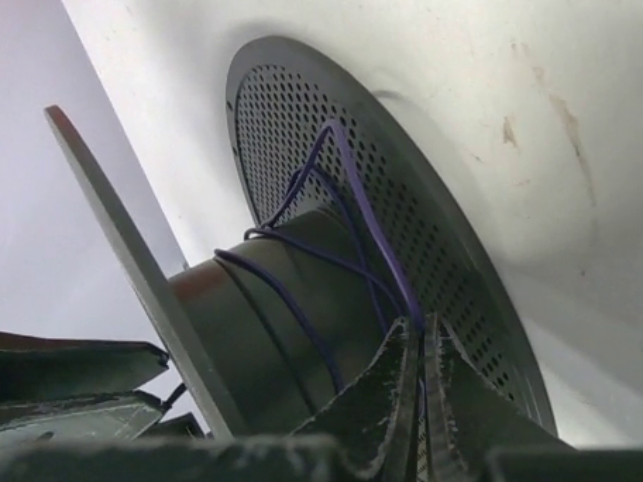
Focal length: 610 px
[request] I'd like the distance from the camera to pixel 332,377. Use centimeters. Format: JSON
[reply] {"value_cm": 17.5}
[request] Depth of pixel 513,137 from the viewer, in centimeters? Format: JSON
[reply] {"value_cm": 11.0}
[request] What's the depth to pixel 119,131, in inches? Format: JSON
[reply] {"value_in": 27.5}
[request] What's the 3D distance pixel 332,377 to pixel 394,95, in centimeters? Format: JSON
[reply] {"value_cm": 8.1}
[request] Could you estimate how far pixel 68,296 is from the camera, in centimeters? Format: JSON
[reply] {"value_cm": 73.0}
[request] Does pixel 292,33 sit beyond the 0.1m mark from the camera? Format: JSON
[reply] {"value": true}
